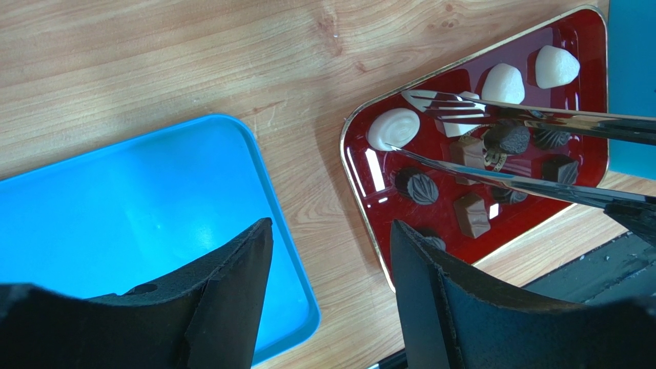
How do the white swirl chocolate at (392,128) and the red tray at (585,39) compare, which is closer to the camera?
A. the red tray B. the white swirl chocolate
B. the white swirl chocolate
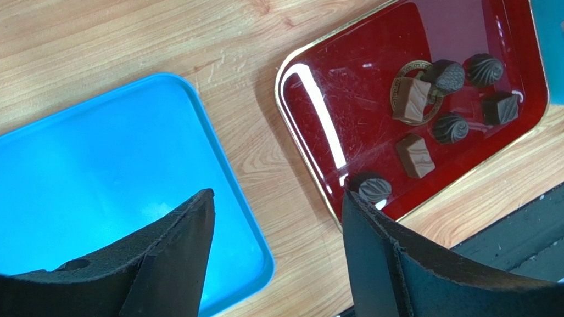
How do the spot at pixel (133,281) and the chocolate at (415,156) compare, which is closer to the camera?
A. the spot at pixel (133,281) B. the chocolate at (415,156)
A. the spot at pixel (133,281)
